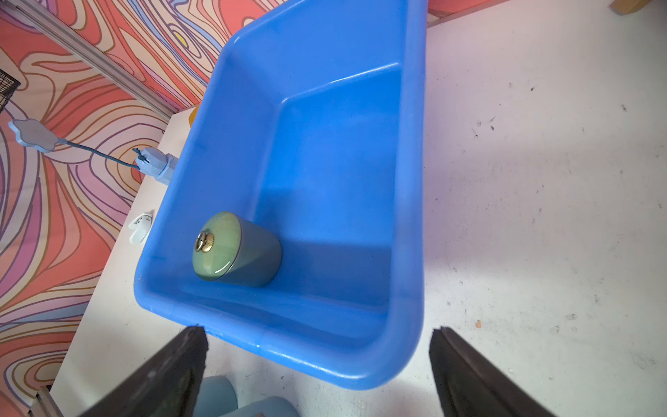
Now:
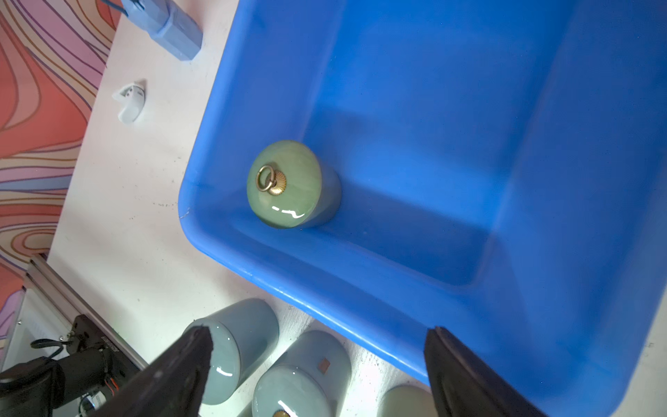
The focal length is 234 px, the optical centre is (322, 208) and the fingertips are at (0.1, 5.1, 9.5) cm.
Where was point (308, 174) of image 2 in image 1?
[230, 231]
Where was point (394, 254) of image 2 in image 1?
[329, 291]
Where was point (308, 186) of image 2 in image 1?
[230, 239]
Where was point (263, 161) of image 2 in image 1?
[202, 230]
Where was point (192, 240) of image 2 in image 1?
[140, 301]
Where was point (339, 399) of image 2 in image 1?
out of view
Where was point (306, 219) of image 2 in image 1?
[233, 267]
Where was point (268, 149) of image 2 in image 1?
[207, 222]
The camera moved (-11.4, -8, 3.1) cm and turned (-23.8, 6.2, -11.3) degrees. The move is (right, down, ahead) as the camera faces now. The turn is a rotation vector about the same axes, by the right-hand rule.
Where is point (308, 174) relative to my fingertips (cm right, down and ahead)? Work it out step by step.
Same point in image 1: (230, 231)
Lens distortion: small
Without the rotation = (230, 231) rotated by (23.8, -6.2, 11.3) degrees = (199, 106)
Disparity in x = 199 - 308 = -109 px
Pixels from centre = 199 - 322 = -123 px
Depth = (focal length × move right - pixels from centre × move ahead) / disparity = (234 × (-11.4) - (-123) × 3.1) / (-109) = (-2667.6 - (-381.3)) / (-109) = -2286.3 / (-109) = 21.0 cm
Right of the camera ≈ -1.3 cm
Down from the camera ≈ -2.8 cm
Offset = (right, down, depth) - fingertips = (-1.3, -2.8, 21.0) - (0.1, 5.1, 9.5) = (-1.4, -7.9, 11.5) cm
Between the fingers? no
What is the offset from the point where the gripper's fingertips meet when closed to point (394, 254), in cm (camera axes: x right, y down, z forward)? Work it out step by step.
Same point in image 1: (329, 291)
Lens distortion: small
Without the rotation = (329, 291) rotated by (23.8, -6.2, 11.3) degrees = (298, 189)
Disparity in x = 298 - 394 = -96 px
Pixels from centre = 298 - 322 = -24 px
Depth = (focal length × move right - pixels from centre × move ahead) / disparity = (234 × (-11.4) - (-24) × 3.1) / (-96) = (-2667.6 - (-74.4)) / (-96) = -2593.2 / (-96) = 27.0 cm
Right of the camera ≈ 8.4 cm
Down from the camera ≈ 5.0 cm
Offset = (right, down, depth) - fingertips = (8.4, 5.0, 27.0) - (0.1, 5.1, 9.5) = (8.3, -0.1, 17.5) cm
Between the fingers? no
